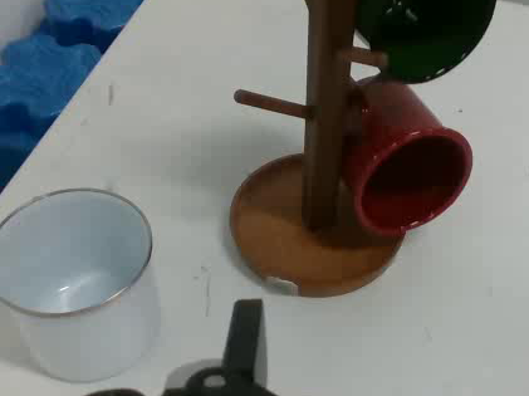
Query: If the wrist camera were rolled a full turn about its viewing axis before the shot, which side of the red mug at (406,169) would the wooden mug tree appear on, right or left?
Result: left
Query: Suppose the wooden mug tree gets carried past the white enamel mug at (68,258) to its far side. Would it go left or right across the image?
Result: left
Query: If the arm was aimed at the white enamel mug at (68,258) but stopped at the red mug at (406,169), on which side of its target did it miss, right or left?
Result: right
